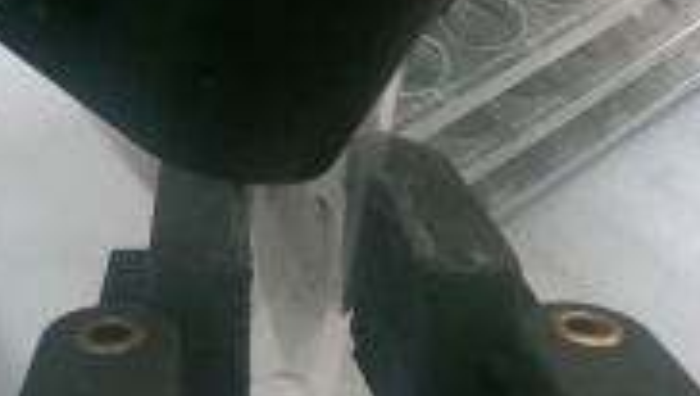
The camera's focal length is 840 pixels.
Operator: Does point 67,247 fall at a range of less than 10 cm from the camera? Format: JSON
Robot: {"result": false}
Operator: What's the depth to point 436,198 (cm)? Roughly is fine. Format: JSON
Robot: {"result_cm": 9}
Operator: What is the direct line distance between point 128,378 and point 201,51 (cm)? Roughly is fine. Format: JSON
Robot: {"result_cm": 3}
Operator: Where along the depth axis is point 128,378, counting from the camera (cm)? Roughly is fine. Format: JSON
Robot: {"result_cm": 7}
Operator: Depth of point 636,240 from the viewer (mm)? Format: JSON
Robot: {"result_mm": 249}
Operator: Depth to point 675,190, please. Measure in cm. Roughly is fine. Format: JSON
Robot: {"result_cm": 26}
